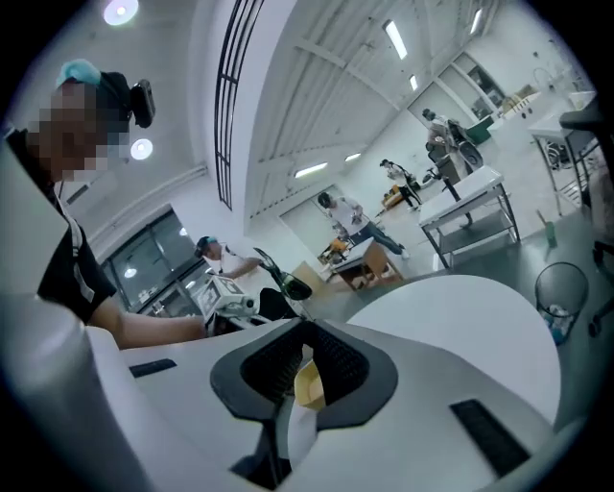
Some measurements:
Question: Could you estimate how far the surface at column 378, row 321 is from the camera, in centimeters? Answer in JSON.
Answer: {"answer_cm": 35}

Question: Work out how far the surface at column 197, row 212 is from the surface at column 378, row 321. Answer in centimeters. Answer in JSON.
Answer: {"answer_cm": 447}

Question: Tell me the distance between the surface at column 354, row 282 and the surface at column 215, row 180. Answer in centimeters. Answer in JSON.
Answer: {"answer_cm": 435}

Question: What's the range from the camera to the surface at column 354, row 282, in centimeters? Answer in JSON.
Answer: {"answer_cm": 213}

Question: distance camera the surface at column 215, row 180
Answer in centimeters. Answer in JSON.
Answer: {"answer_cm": 347}

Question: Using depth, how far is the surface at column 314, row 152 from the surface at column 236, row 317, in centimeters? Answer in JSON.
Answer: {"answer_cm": 390}

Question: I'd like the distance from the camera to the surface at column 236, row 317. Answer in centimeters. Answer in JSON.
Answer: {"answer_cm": 24}

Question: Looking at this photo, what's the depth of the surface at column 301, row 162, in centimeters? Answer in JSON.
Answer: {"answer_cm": 325}

